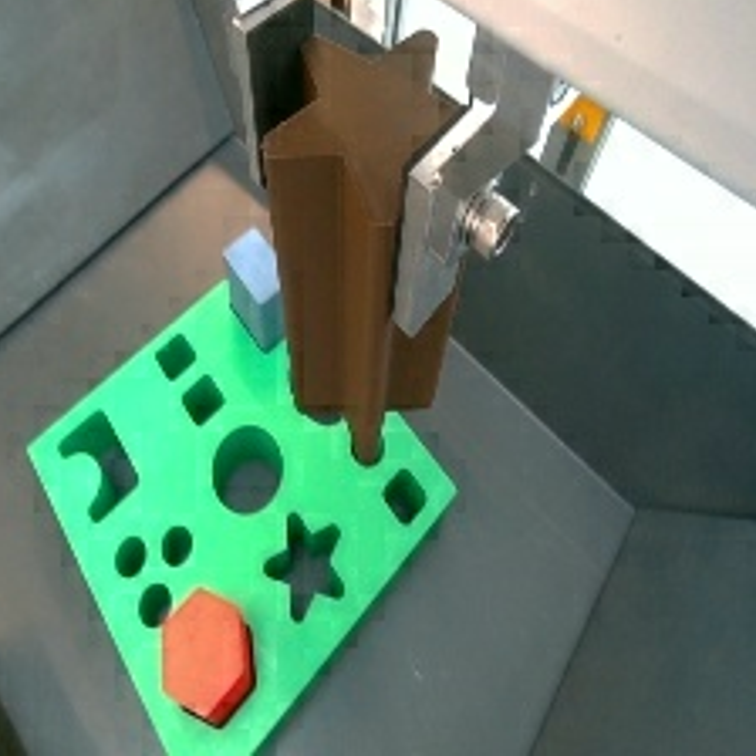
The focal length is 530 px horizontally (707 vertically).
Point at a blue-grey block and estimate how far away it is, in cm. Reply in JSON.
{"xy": [251, 261], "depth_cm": 41.1}
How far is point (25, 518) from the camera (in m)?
0.42
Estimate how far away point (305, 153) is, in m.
0.12
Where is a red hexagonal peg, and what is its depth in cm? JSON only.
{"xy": [210, 669], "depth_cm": 29.0}
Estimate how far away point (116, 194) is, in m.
0.54
